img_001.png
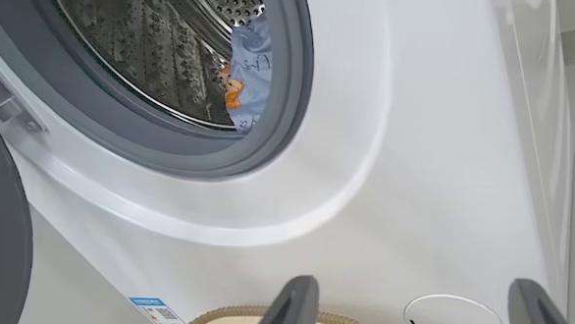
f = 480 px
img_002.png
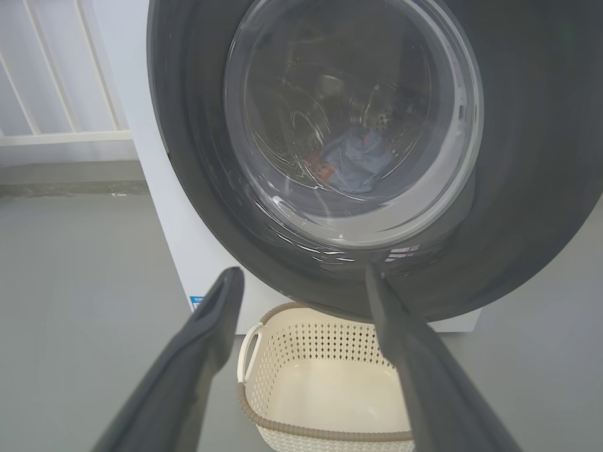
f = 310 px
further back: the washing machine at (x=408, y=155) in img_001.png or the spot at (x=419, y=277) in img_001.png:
The spot at (x=419, y=277) in img_001.png.
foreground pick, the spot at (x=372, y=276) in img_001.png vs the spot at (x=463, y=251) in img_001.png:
The spot at (x=463, y=251) in img_001.png.
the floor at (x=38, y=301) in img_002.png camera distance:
30.2 inches.
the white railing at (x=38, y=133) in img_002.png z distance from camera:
42.7 inches.
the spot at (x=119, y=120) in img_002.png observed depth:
40.8 inches.
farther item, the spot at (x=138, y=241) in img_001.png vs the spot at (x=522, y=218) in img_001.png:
The spot at (x=138, y=241) in img_001.png.
